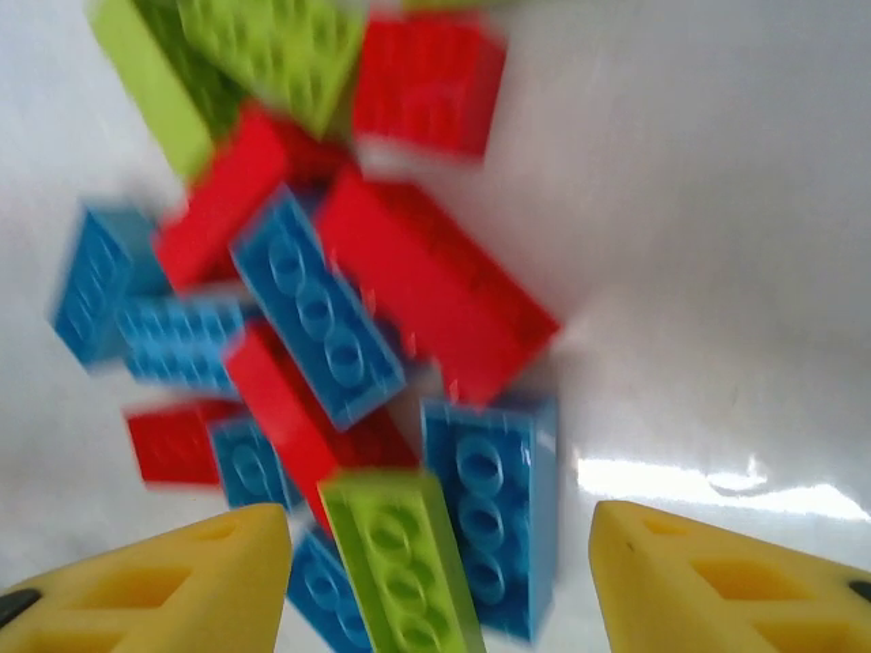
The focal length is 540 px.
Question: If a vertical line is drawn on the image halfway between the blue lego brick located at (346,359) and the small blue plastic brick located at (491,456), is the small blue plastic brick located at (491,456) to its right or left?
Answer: right

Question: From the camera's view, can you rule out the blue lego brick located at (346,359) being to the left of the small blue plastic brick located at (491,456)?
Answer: no

